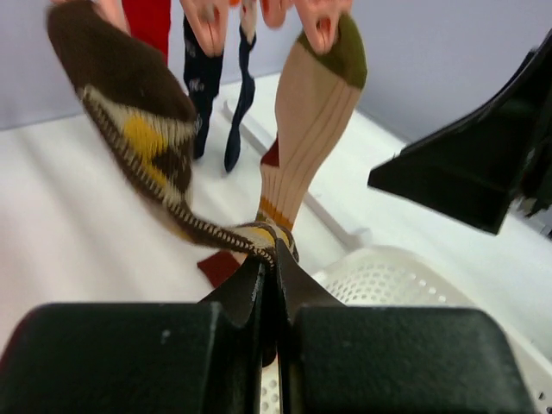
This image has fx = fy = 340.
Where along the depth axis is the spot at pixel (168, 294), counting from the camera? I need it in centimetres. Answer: about 36.4 centimetres
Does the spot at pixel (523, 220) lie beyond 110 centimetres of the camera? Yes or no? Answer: no
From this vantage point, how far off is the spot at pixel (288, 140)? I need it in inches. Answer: about 12.8 inches
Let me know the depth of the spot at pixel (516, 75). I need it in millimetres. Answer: about 166 millimetres
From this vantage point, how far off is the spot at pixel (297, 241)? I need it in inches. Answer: about 17.5 inches
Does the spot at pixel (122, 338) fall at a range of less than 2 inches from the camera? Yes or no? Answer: yes
